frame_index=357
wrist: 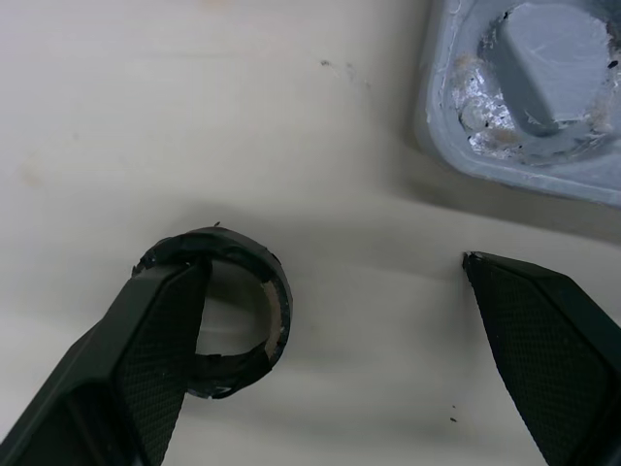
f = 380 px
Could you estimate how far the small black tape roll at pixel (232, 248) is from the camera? 8.7cm
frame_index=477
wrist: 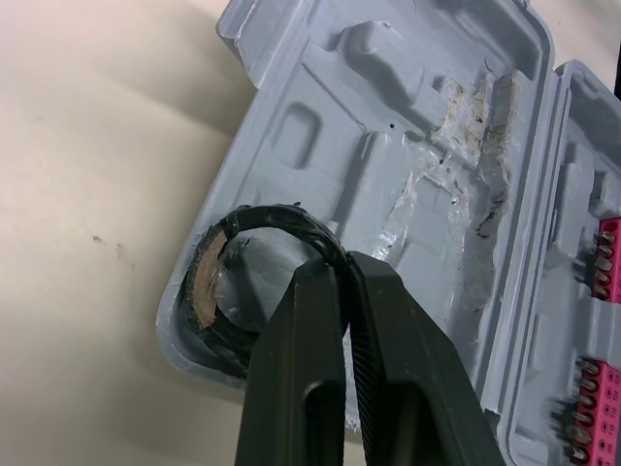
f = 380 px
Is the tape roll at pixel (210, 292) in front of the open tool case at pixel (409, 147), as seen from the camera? Yep
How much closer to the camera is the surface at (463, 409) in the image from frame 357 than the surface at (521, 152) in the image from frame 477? 6.8cm
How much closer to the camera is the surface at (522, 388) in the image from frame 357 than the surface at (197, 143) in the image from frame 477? 4.9cm
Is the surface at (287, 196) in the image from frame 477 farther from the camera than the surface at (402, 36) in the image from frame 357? Yep
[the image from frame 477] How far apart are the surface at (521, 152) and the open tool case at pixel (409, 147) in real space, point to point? 5.8cm
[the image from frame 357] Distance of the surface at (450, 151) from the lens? 8.1cm
